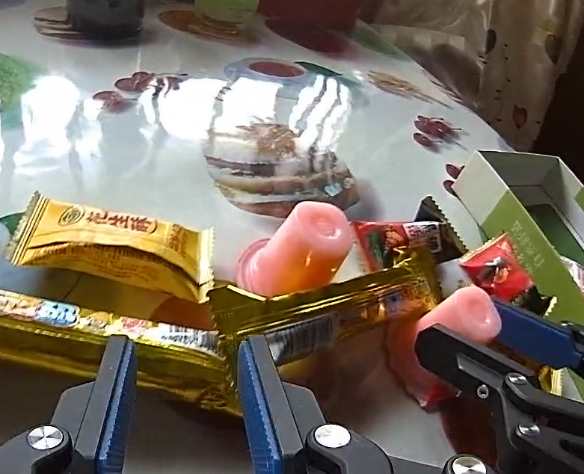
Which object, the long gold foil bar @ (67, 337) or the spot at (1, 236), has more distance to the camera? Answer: the spot at (1, 236)
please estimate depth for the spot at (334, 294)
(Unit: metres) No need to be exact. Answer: about 0.17 metres
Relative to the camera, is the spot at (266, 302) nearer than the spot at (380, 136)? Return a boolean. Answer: true
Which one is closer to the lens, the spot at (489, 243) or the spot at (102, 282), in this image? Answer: the spot at (102, 282)
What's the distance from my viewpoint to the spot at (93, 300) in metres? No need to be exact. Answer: about 0.16 metres
